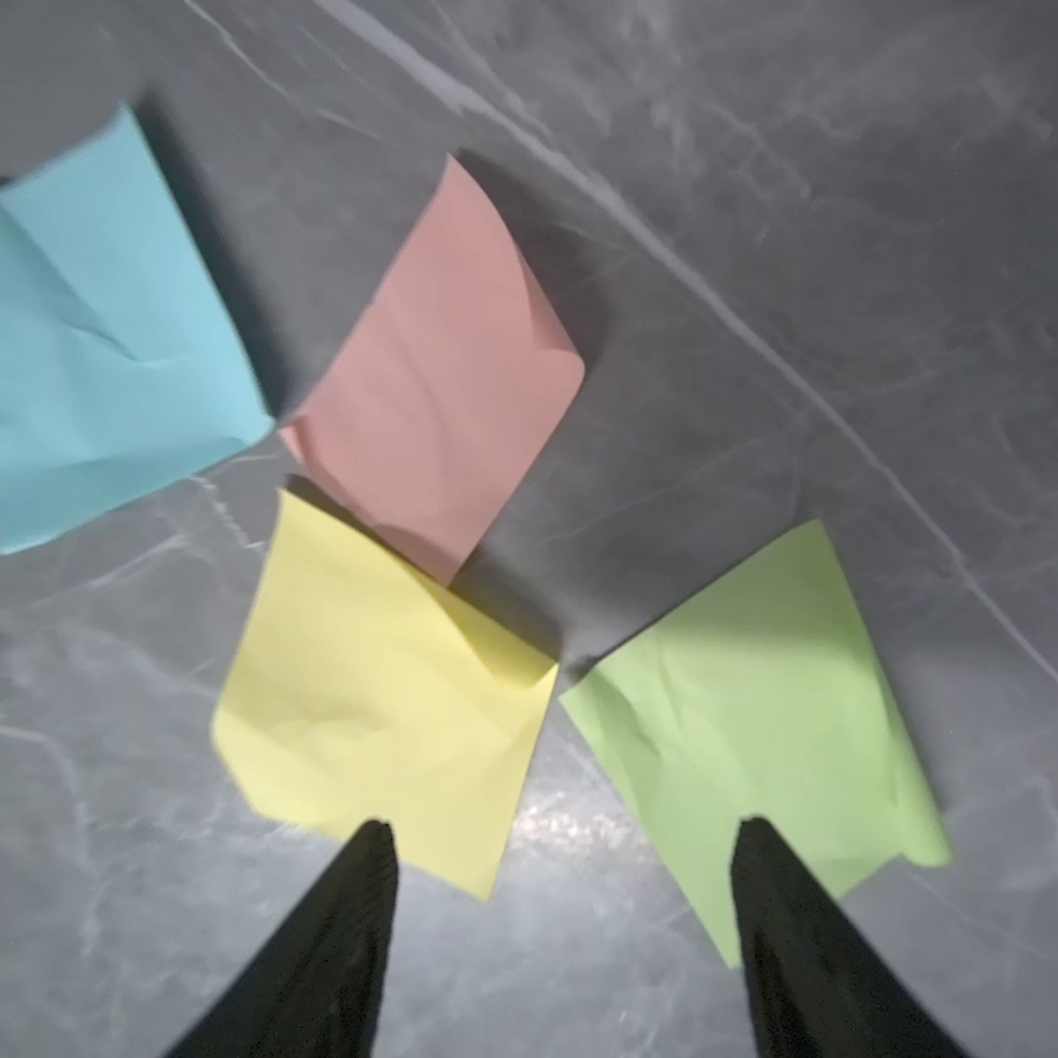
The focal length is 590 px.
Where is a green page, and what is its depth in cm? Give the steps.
Position in the image: (736, 714)
Edges: (635, 810), (887, 687)
Apparent size = √((887 − 635)² + (810 − 687)²) = 280 px
Physical size ≈ 6.5 cm
Distance = focal length × physical size ÷ apparent size = 590 × 6.5 ÷ 280 = 13.7 cm
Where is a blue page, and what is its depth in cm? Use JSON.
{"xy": [37, 299], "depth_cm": 14.6}
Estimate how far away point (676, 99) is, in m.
0.131
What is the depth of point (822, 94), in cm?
12.8
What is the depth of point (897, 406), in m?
0.132
